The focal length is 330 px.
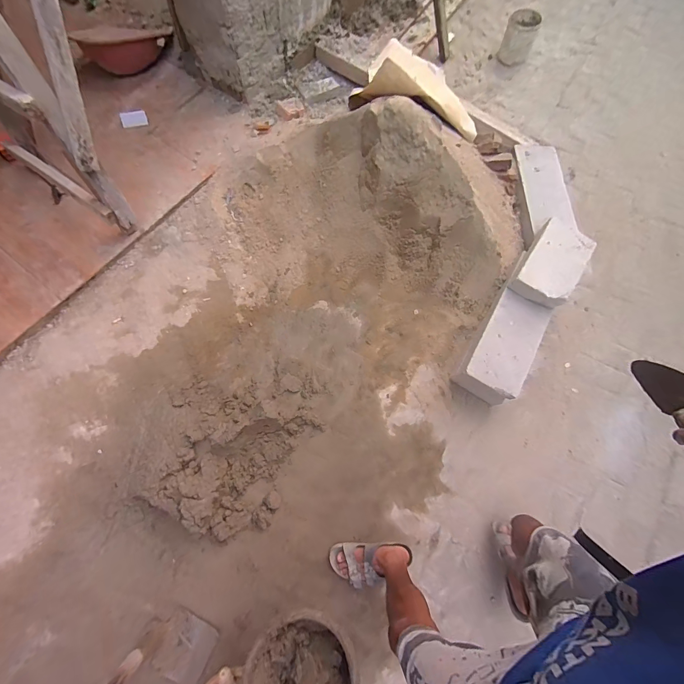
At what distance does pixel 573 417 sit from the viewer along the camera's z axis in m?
1.212

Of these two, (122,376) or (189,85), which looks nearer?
(122,376)

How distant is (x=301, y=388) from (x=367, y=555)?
59.5 cm

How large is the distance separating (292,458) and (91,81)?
1.834 metres

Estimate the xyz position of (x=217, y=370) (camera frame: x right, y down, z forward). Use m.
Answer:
(-0.484, 0.110, 1.296)

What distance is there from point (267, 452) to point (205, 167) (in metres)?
1.187

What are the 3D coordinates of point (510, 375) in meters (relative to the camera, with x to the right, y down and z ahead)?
(0.572, 0.114, 1.133)

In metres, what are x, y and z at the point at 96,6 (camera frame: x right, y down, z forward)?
(-1.193, -1.627, 1.617)

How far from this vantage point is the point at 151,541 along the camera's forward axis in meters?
1.091

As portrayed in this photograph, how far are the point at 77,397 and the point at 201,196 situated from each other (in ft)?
2.897

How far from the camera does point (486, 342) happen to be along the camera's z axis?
115.6 cm

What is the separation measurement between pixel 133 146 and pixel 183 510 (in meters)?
1.465

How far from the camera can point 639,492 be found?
3.643 ft

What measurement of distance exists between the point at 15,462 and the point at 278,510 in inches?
33.72

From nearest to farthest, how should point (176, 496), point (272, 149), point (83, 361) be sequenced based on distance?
point (176, 496)
point (83, 361)
point (272, 149)

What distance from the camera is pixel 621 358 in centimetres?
125.9

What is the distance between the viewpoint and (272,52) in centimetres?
141.6

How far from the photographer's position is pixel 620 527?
108.1cm

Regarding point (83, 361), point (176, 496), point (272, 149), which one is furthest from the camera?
point (272, 149)

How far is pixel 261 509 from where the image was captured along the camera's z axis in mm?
1122

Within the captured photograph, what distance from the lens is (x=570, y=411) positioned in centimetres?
122.1

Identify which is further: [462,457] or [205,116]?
[205,116]

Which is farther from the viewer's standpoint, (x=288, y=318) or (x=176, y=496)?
(x=288, y=318)
